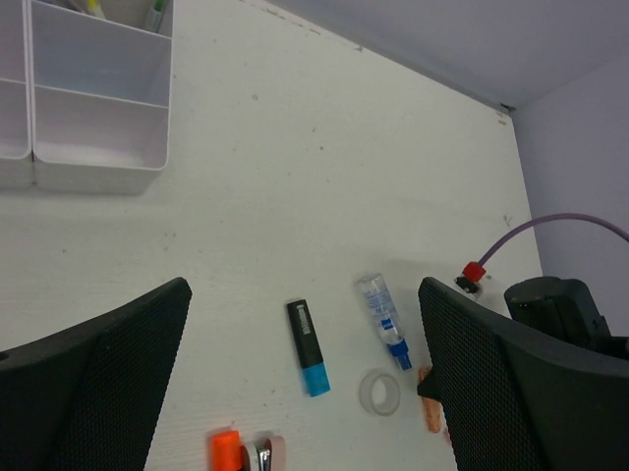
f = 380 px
Let me know the depth of the white compartment tray seen at x=99, y=170. Roughly is fine. Reply in plain English. Answer: The white compartment tray seen at x=99, y=170 lies at roughly 30 centimeters from the camera.
Let me know the depth of the blue-ended highlighter seen at x=310, y=345. Roughly is fine. Reply in plain English. Answer: The blue-ended highlighter seen at x=310, y=345 lies at roughly 43 centimeters from the camera.
Let me know the depth of pixel x=426, y=111. Roughly is fine. Reply in plain English. Answer: Pixel x=426, y=111 lies at roughly 68 centimeters from the camera.
Let me know the depth of pixel x=490, y=214. Roughly is fine. Reply in plain English. Answer: Pixel x=490, y=214 lies at roughly 72 centimeters from the camera.
Let me know the depth of pixel x=325, y=317. Roughly is fine. Reply in plain English. Answer: Pixel x=325, y=317 lies at roughly 46 centimeters from the camera.
Let me know the depth of pixel x=507, y=251. Roughly is fine. Reply in plain English. Answer: Pixel x=507, y=251 lies at roughly 72 centimeters from the camera.
